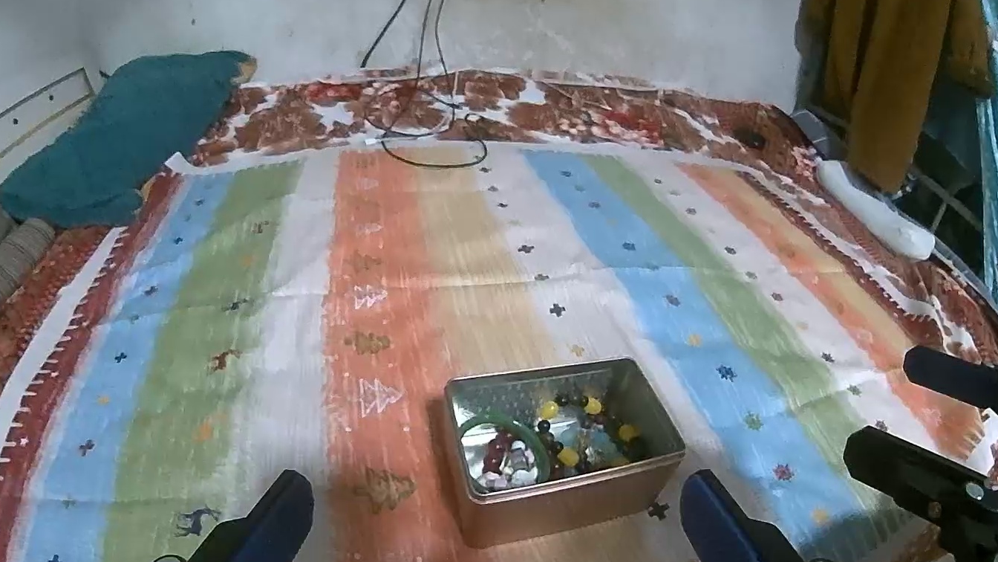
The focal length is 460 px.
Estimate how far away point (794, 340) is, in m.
0.469
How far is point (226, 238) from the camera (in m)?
0.502
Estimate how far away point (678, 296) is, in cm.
49.8
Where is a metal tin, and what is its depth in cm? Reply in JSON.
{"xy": [592, 497], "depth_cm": 26.3}
